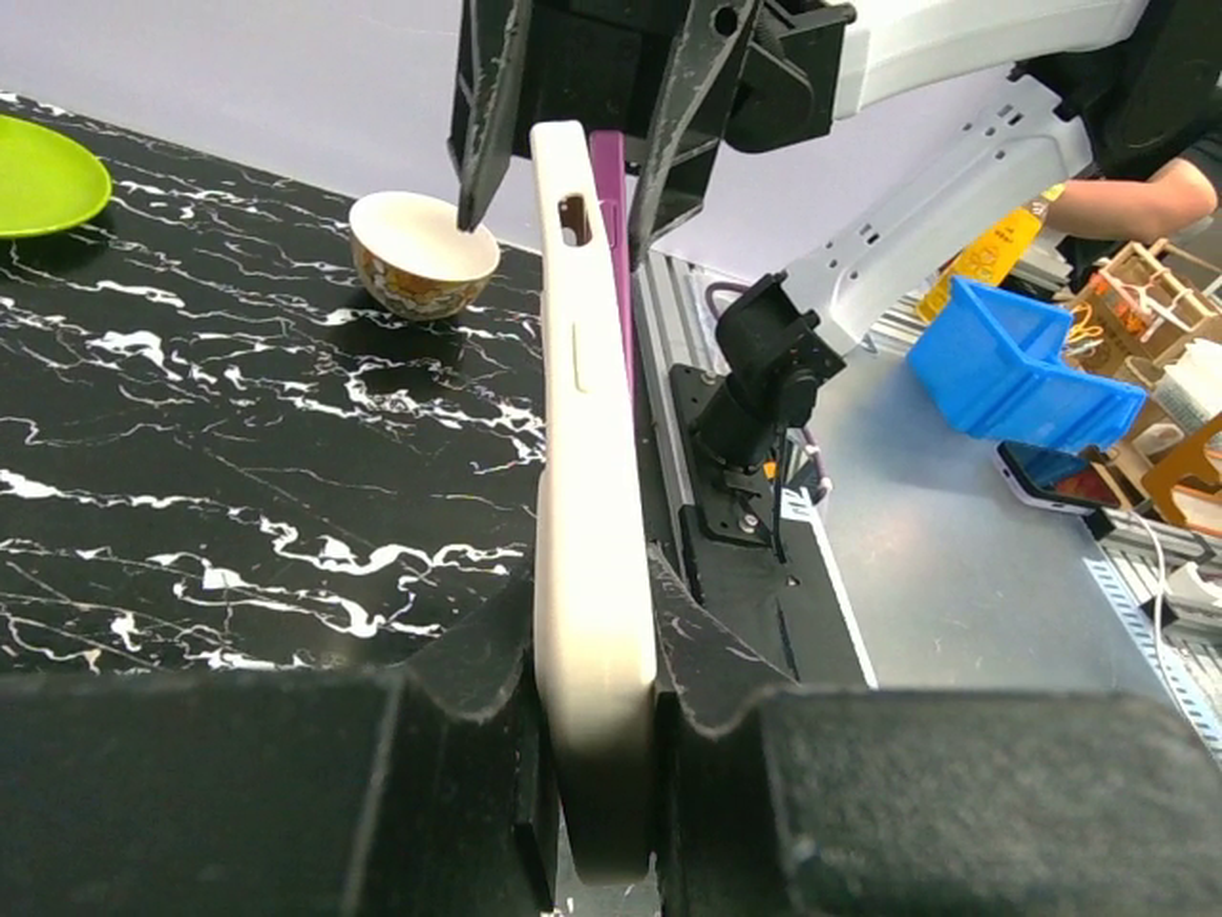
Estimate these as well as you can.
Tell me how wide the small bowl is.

about 10.8 centimeters

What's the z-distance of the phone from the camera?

about 82.0 centimeters

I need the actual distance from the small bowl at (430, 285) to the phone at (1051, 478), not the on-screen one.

about 69.3 centimeters

